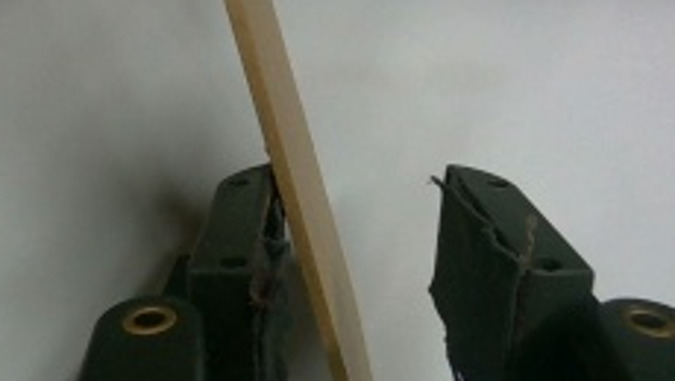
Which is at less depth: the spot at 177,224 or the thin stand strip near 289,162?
thin stand strip near 289,162

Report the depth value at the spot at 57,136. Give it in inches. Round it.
7

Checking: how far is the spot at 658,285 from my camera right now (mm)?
171

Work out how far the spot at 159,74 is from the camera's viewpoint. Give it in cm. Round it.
18

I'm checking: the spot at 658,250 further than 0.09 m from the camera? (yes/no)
yes

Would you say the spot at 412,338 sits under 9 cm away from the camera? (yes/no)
no

